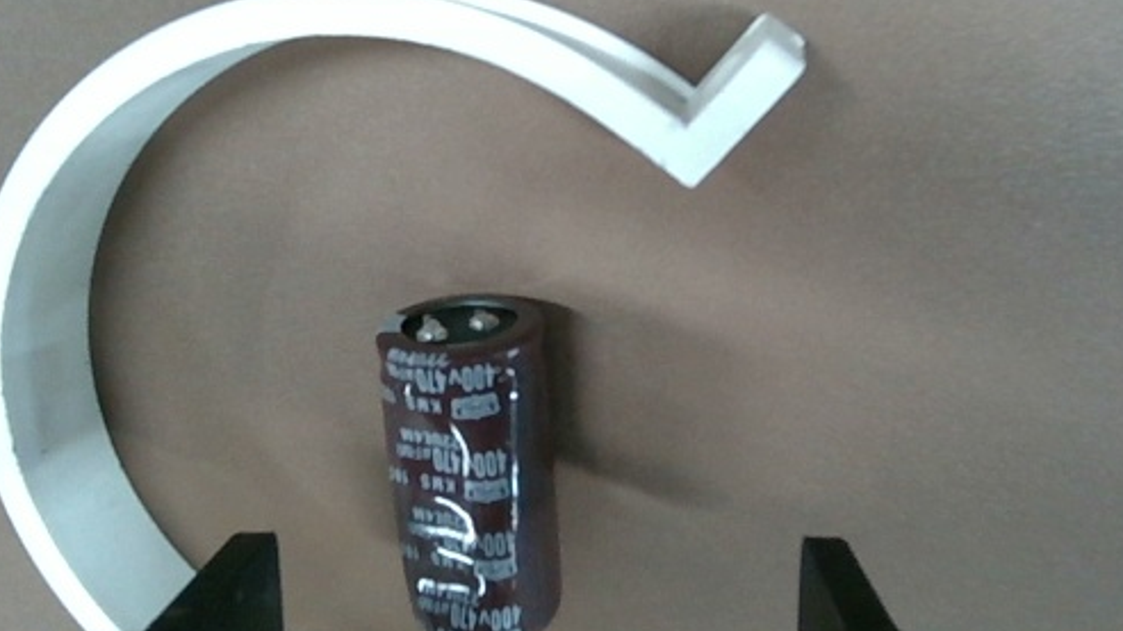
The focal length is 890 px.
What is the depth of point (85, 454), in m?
0.185
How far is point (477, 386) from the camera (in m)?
0.149
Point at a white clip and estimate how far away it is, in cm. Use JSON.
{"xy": [62, 219], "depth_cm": 16.3}
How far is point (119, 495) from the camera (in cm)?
19.3
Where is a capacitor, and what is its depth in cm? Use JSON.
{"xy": [470, 468], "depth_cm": 15.3}
